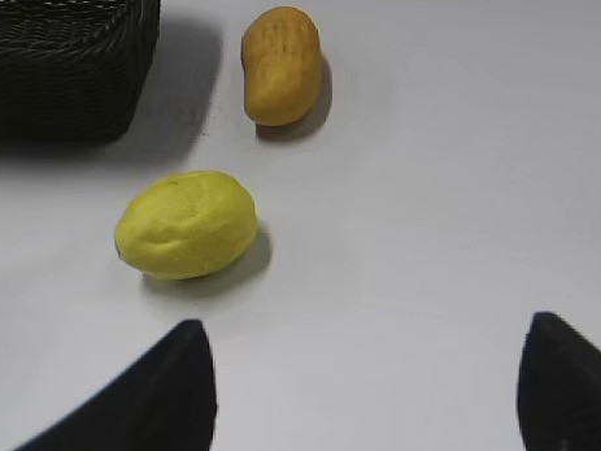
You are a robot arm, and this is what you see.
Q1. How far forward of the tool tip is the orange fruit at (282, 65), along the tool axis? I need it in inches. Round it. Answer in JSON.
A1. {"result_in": 15}

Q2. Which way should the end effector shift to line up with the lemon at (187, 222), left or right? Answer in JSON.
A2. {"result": "left"}

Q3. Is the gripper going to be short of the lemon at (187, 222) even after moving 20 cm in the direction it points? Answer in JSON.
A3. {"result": true}

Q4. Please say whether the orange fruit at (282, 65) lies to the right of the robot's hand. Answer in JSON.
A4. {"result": false}

